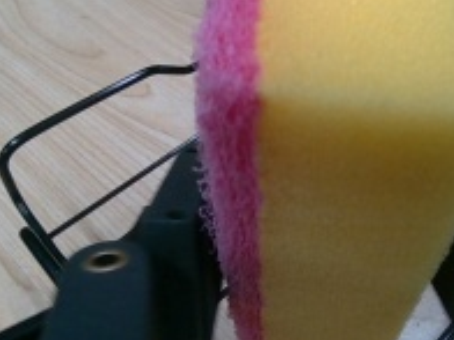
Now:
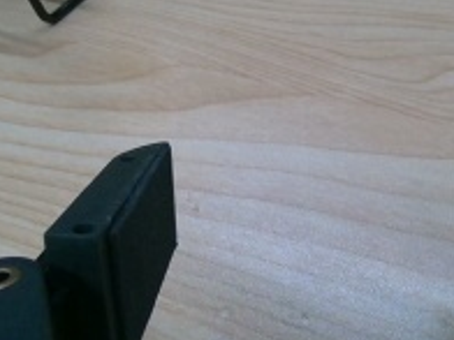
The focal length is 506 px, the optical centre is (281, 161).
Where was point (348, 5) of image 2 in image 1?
out of view
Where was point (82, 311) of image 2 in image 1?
on the gripper
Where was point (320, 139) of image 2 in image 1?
out of view
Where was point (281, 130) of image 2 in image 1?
out of view
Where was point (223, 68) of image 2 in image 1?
out of view
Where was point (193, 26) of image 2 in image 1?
out of view
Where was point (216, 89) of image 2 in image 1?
out of view
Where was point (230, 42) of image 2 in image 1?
out of view
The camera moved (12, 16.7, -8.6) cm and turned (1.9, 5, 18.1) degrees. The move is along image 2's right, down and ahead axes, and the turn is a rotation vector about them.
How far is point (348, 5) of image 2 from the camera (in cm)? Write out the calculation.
Match in image 1: out of view, so can't triangulate
Depth by eye ≈ 20.0 cm
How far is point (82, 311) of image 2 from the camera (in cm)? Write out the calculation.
Match in image 1: it moves with the camera, so can't triangulate
Depth by eye ≈ 7.0 cm
